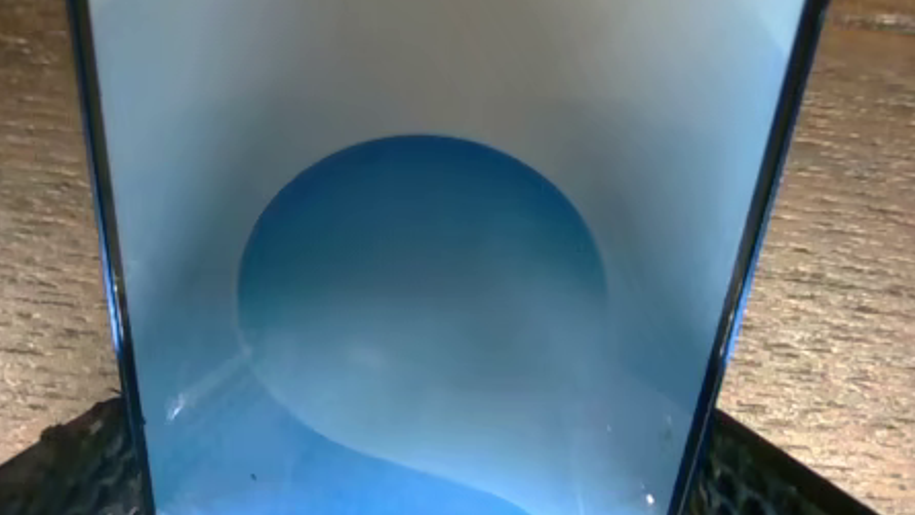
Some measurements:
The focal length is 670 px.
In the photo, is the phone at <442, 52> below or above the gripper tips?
above
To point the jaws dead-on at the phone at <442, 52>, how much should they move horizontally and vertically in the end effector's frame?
0.2 cm right / 5.7 cm up
